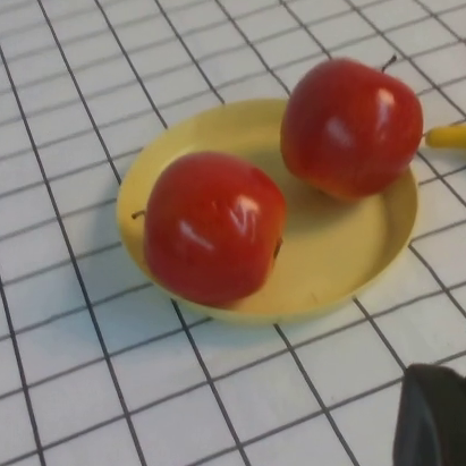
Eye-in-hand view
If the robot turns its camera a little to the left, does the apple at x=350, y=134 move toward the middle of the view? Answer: No
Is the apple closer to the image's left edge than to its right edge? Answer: No
